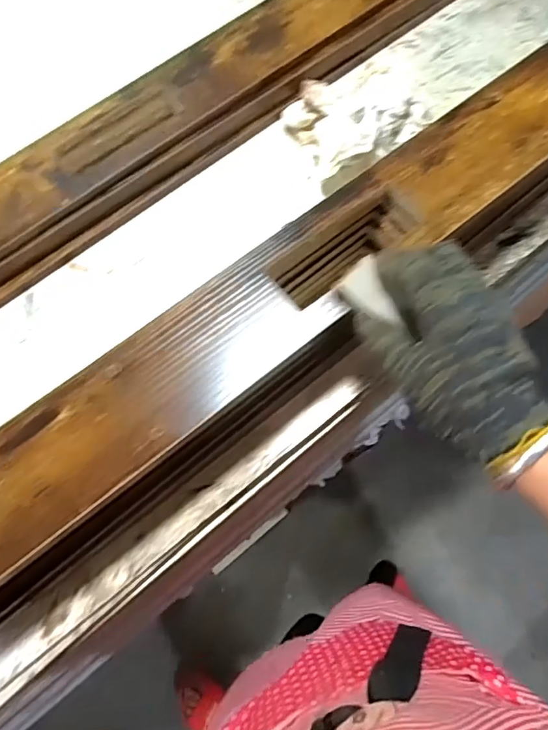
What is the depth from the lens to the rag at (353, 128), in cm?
51.9
